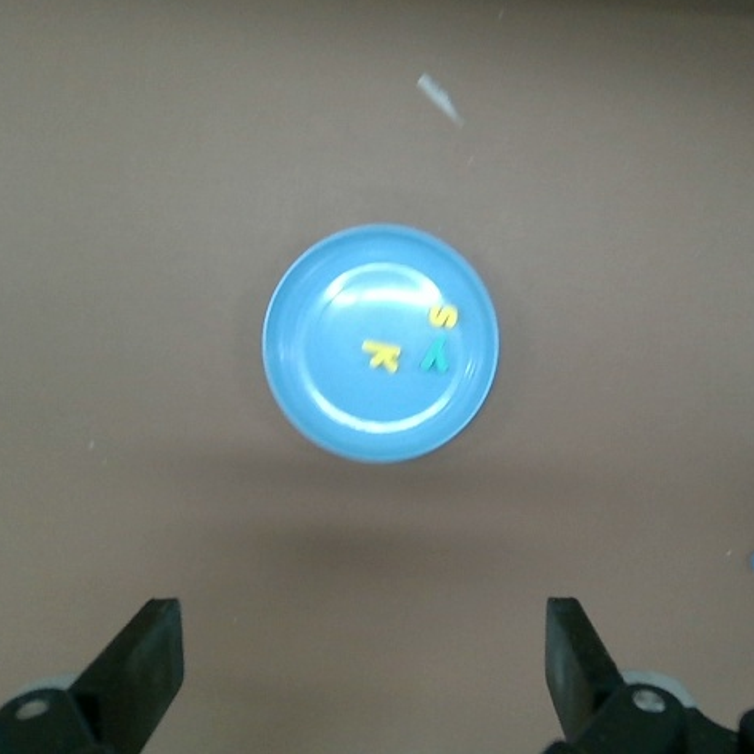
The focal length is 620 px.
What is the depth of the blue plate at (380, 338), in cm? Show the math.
Actual size ≈ 19.8 cm
Opposite edges: (380, 225), (380, 461)
Apparent size = 461 - 225 = 236 px
Distance from the camera = focal length · actual size / apparent size = 620 · 19.8 / 236 = 52.0 cm
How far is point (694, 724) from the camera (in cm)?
10.1
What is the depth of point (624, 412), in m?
0.55
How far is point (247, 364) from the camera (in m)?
0.54
